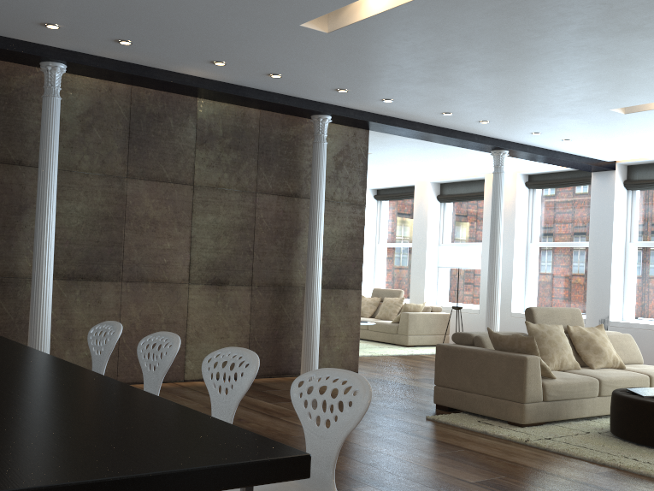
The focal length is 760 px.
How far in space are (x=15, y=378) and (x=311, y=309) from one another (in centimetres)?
561

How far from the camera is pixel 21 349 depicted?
3.60 m

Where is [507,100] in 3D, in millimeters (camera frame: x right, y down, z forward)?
(1812, -1458, 7768)

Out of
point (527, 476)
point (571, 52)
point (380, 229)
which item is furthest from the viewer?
point (380, 229)

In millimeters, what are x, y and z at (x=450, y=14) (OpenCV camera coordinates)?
(854, -1593, 5331)

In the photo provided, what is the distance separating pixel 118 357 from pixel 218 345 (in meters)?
1.10

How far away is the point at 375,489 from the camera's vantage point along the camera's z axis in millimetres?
4140

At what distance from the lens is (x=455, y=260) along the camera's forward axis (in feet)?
40.1

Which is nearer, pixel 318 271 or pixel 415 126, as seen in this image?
pixel 318 271

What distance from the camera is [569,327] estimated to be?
7.43 metres

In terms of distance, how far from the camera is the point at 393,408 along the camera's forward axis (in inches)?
266

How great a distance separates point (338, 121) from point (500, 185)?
8.73 ft

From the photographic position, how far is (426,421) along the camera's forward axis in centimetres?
623

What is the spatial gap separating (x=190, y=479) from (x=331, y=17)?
4.74 metres

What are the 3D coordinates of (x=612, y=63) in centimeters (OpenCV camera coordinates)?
(233, -149, 637)

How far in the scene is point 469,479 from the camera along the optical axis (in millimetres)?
4473

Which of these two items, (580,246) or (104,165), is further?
(580,246)

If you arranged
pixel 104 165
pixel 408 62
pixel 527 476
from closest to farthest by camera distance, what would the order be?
pixel 527 476, pixel 408 62, pixel 104 165

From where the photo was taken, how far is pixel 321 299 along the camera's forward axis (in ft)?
28.5

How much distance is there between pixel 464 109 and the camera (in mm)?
8221

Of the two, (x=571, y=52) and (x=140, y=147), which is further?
(x=140, y=147)

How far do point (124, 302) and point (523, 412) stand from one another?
379 cm

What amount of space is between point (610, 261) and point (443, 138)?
3.73 meters
